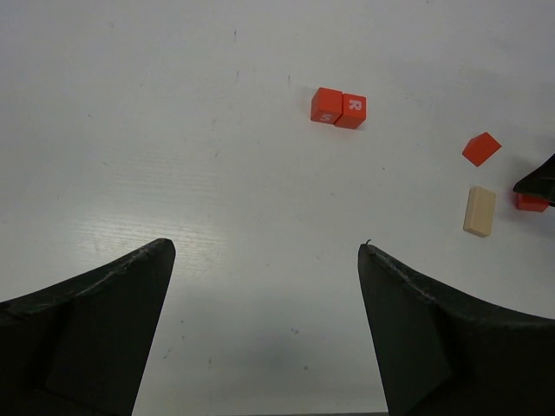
1. what is distance of the plain tan block at 479,220 to the camera
Give it in m. No need to be exact. Tell me briefly.
Estimated at 0.43 meters.
2. Determine the physical width of the plain tan block at 479,220. Give it in m. No need to be exact. Tell me briefly.
Roughly 0.03 meters.
3. what length is the plain tan block at 479,220
Give it in m. No need to be exact. Tell me briefly.
0.06 meters, roughly.
4. Please tell me the depth of the red block at 482,146 as seen from the camera. Give it in m. No need to be exact. Tell me briefly.
Somewhere near 0.45 meters.
